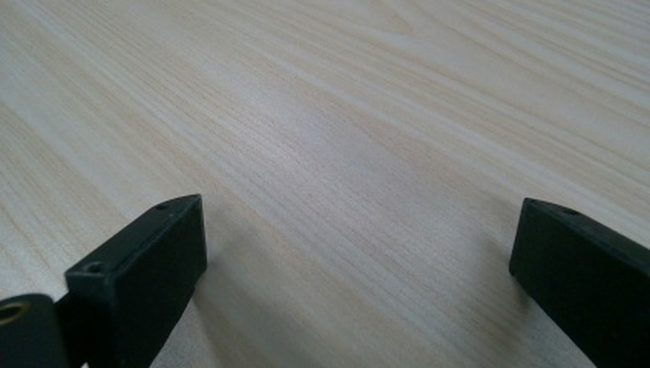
From where this photo was taken, how far away is pixel (532, 235)? Approx. 0.078 meters.
Assess if pixel (293, 318) is at a larger distance from the camera than pixel (308, 166). Answer yes or no. No.
Estimate how far from the lens pixel (451, 290) is. Approx. 0.095 meters.
distance camera pixel (454, 262) Approx. 0.099 meters.
